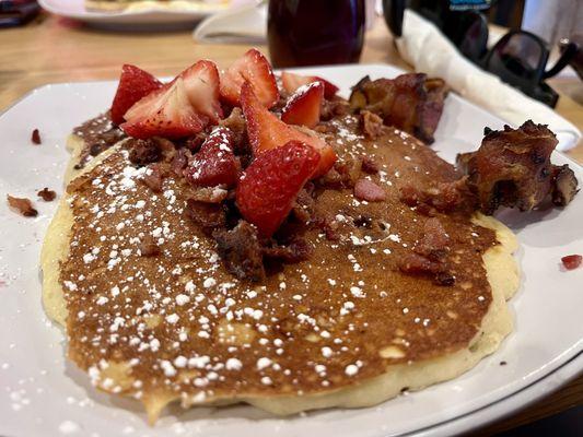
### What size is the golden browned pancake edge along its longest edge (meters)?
0.150

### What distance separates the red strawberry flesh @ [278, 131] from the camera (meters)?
0.322

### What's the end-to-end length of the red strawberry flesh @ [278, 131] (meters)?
0.042

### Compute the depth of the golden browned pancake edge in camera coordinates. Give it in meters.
0.275

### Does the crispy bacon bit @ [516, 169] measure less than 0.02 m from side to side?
nope

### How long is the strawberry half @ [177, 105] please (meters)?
0.042

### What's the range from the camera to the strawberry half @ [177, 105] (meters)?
0.348

